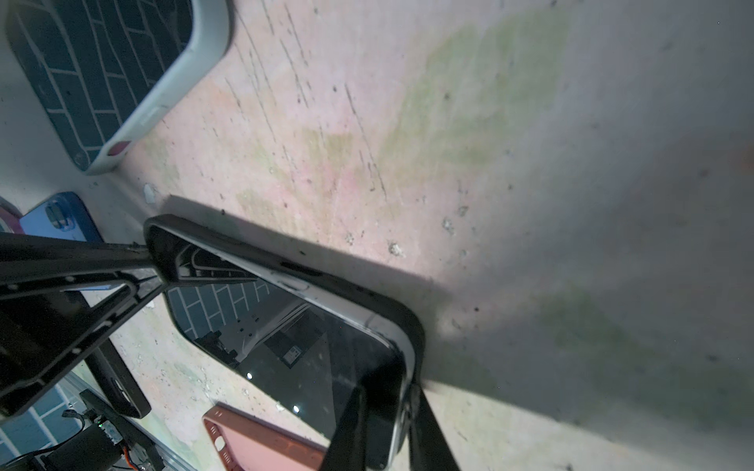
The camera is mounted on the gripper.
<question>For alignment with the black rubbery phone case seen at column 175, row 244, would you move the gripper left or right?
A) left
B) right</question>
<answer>A)</answer>
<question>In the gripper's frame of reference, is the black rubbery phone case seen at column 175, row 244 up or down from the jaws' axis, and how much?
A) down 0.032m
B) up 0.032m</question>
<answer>B)</answer>
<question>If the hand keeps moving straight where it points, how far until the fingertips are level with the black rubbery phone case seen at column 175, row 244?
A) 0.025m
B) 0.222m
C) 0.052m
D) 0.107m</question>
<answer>C)</answer>
